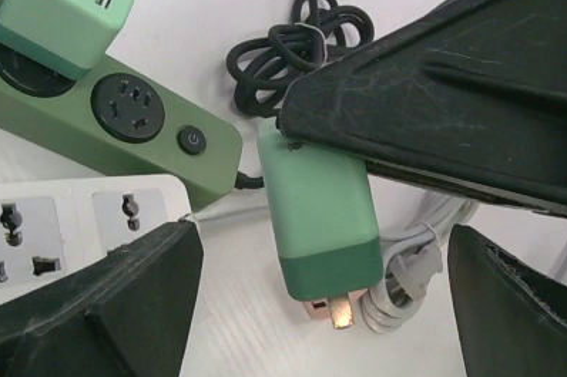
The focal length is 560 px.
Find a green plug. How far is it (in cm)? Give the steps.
Position in the image: (319, 192)
Edges: (274, 229), (374, 211)
Span in pixels = √((374 - 274)² + (229 - 211)²) = 102 px
Physical span ≈ 2.5 cm
Depth = focal length × physical span / span in pixels = 560 × 2.5 / 102 = 13.7 cm
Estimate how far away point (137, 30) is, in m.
0.323
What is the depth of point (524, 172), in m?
0.133
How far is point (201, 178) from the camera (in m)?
0.285
